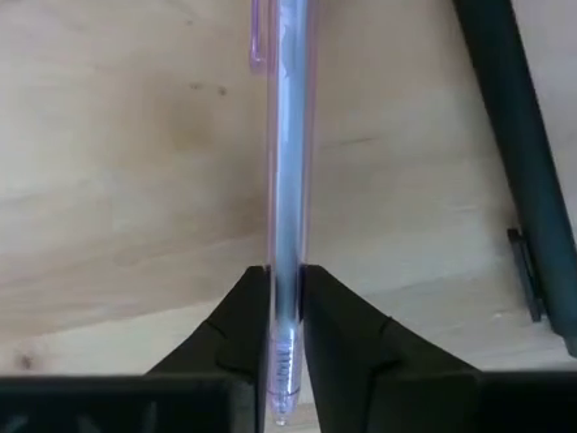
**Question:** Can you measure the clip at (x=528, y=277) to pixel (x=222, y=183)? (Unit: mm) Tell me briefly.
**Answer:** The actual distance between the clip at (x=528, y=277) and pixel (x=222, y=183) is close to 84 mm.

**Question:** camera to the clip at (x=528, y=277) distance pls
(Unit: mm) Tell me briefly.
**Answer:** Looking through the camera, the clip at (x=528, y=277) is about 116 mm away.

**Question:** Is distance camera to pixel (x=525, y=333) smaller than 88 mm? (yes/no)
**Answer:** No

